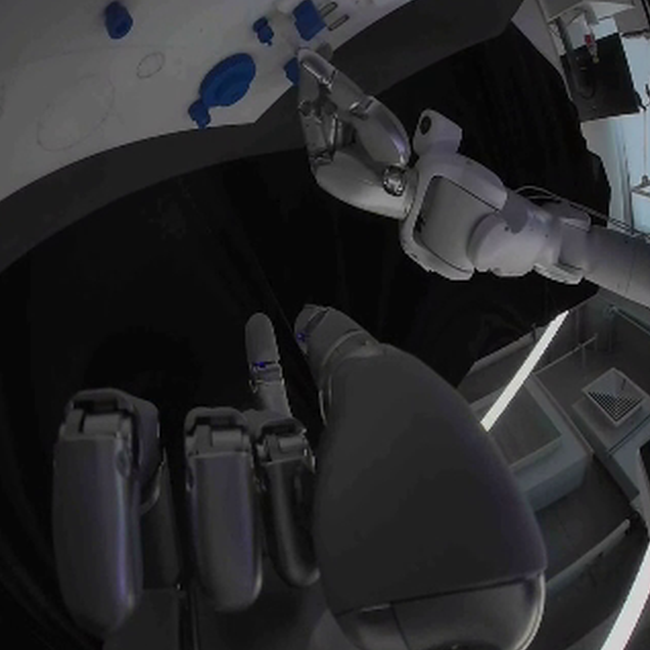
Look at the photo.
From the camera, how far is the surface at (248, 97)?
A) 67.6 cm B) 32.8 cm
B)
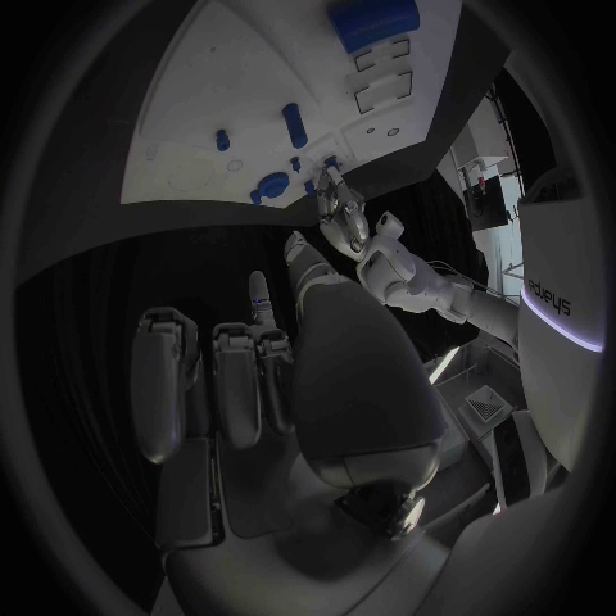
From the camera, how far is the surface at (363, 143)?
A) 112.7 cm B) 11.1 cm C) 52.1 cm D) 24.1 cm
D)
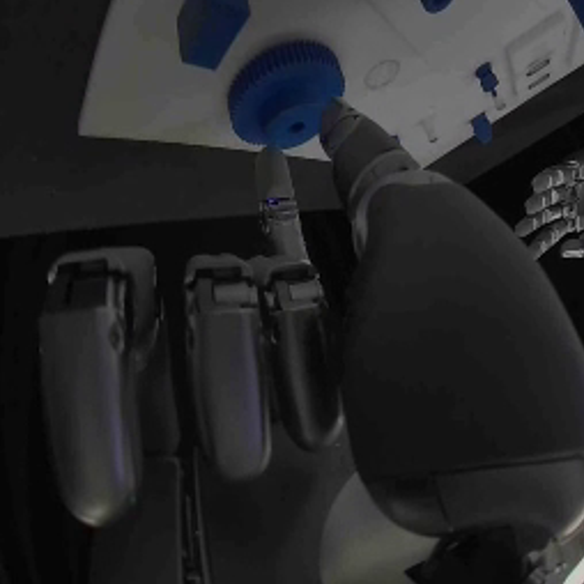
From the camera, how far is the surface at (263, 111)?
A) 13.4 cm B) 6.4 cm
A)
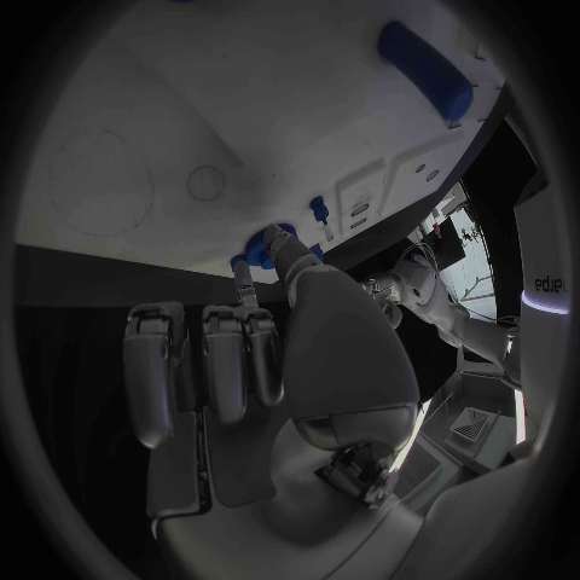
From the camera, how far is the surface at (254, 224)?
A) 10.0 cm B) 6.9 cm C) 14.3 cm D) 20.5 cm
C)
